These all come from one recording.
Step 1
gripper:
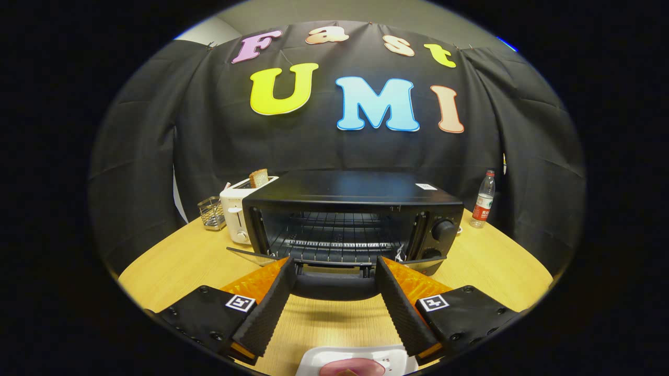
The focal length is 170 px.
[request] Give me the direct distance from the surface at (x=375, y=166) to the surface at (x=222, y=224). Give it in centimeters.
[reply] 59.3 centimeters
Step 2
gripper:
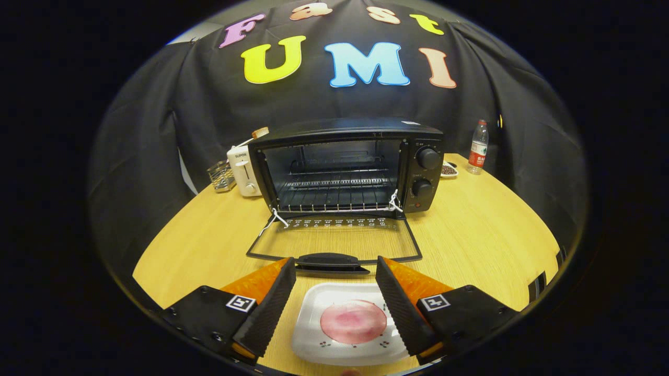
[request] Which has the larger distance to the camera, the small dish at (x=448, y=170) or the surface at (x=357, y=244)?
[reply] the small dish at (x=448, y=170)
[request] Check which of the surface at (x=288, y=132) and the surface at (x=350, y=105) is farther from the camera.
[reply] the surface at (x=350, y=105)
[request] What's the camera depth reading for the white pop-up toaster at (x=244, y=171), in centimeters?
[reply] 35.9 centimeters
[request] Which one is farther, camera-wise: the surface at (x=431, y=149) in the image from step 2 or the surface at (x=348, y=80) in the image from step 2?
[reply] the surface at (x=348, y=80) in the image from step 2
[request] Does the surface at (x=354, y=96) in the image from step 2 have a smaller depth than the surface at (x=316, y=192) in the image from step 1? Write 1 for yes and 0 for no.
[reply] 0
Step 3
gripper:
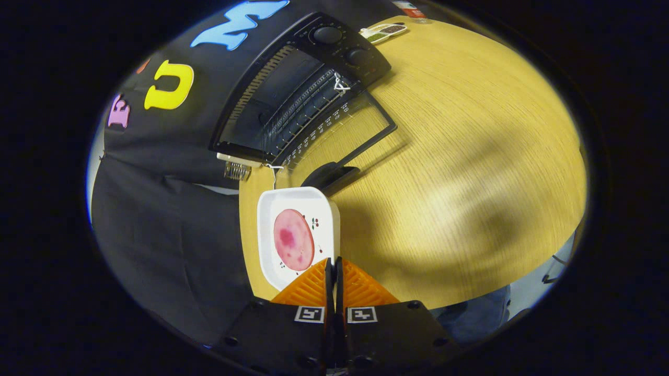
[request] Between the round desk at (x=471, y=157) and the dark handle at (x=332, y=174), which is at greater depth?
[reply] the dark handle
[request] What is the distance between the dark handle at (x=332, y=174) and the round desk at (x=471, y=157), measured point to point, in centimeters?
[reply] 16.7 centimeters
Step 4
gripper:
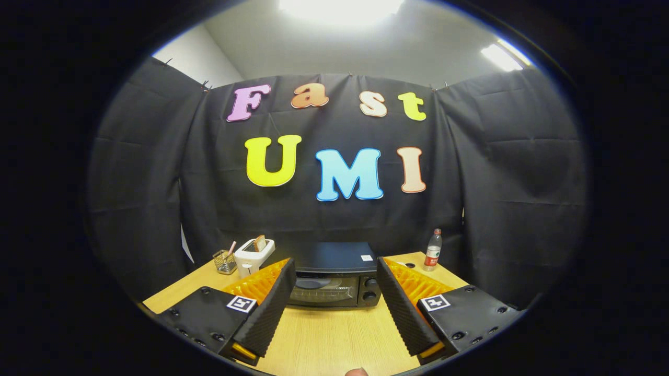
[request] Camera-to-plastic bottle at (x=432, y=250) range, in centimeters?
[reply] 57.0 centimeters
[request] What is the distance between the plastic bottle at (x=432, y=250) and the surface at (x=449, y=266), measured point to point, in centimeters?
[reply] 44.5 centimeters
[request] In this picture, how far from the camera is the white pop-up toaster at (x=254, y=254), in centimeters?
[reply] 48.9 centimeters
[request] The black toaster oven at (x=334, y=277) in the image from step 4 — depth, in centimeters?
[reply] 36.1 centimeters
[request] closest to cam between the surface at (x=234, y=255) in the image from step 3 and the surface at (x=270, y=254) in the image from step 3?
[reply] the surface at (x=270, y=254) in the image from step 3
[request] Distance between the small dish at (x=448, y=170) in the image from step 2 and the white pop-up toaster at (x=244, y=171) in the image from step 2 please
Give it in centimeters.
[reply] 58.7 centimeters
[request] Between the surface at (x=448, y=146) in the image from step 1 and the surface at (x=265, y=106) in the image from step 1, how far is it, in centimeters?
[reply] 81.6 centimeters
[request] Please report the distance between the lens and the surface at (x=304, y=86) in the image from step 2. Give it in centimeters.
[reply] 54.2 centimeters
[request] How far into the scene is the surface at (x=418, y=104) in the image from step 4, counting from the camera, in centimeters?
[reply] 90.5 centimeters
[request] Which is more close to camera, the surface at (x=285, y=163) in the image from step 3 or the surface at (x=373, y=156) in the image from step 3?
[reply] the surface at (x=373, y=156) in the image from step 3
